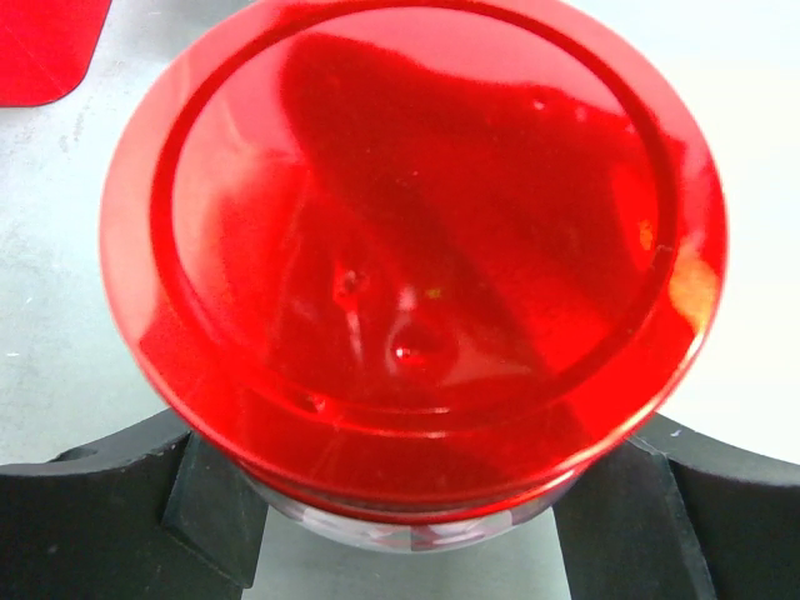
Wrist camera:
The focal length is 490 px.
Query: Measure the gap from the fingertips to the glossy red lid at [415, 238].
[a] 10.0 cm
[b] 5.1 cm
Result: [a]
